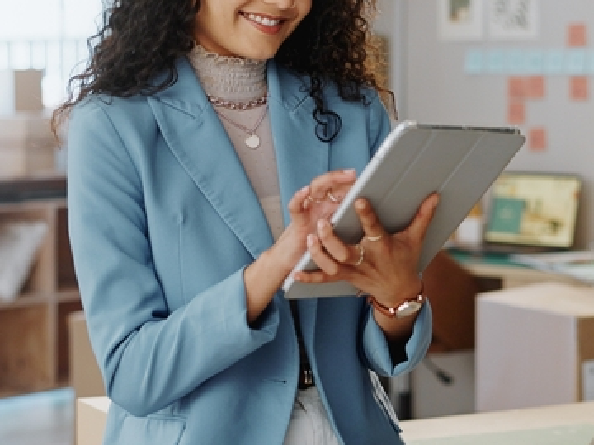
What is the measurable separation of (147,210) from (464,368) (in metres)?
3.68

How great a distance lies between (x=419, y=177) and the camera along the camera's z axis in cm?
150

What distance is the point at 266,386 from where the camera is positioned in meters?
1.64

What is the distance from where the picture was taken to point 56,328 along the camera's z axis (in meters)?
5.96

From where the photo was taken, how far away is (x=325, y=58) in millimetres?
1825

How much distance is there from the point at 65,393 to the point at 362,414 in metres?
4.66

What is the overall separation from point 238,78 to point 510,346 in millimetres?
2517

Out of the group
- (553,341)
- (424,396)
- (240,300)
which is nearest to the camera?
(240,300)

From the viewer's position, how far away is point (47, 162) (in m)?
5.92

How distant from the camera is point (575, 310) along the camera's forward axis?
13.0ft

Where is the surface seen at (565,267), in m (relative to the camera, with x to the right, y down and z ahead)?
(0.84, 0.14, 4.54)

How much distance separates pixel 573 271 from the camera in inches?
176

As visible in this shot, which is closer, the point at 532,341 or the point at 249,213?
the point at 249,213

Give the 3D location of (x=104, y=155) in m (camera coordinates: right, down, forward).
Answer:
(-0.22, -0.08, 1.65)

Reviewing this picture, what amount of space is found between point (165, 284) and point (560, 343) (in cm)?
246

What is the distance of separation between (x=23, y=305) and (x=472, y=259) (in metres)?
2.06

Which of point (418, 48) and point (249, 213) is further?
point (418, 48)

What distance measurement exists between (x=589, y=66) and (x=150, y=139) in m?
3.53

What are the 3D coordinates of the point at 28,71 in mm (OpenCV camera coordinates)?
(-1079, -608, 5897)

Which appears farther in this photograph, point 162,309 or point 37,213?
point 37,213

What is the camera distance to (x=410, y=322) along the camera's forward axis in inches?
65.5

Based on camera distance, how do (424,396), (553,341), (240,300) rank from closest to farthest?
(240,300) → (553,341) → (424,396)

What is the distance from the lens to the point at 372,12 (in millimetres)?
1936
